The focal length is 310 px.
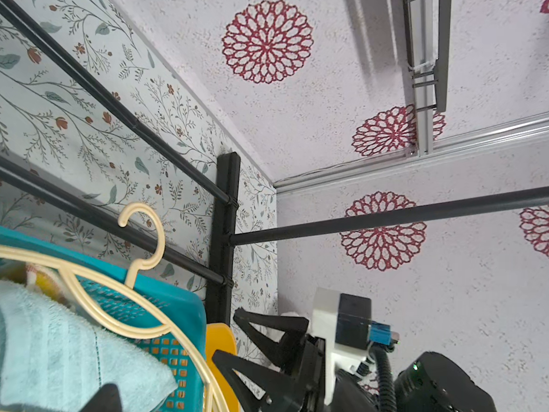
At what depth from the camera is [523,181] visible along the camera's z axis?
807 mm

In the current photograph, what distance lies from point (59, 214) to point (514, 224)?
913 millimetres

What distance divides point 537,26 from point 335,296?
0.585 metres

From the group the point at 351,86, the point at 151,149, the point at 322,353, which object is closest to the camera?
the point at 322,353

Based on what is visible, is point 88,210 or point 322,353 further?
point 88,210

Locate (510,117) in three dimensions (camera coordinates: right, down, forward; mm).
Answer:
(491, -172, 749)

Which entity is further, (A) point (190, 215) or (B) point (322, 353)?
(A) point (190, 215)

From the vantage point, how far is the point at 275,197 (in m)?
0.937

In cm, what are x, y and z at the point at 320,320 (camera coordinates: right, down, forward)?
(3.5, 8.7, 25.6)

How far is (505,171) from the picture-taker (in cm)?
82.3

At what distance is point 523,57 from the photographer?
62.4 centimetres

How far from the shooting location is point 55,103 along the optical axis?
34.3 centimetres

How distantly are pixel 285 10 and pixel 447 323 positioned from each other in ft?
2.305

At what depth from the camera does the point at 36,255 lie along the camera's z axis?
190mm

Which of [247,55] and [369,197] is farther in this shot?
[369,197]

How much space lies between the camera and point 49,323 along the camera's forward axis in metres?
0.184

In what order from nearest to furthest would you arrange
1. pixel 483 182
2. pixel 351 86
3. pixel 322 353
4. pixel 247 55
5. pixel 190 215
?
1. pixel 322 353
2. pixel 190 215
3. pixel 247 55
4. pixel 351 86
5. pixel 483 182

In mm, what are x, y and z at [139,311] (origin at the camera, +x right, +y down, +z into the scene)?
(-141, 103, 304)

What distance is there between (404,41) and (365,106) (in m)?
0.148

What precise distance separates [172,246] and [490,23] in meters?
0.610

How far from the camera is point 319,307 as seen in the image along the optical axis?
0.849 feet

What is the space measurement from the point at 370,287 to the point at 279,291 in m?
0.250

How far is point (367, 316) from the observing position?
0.253 metres
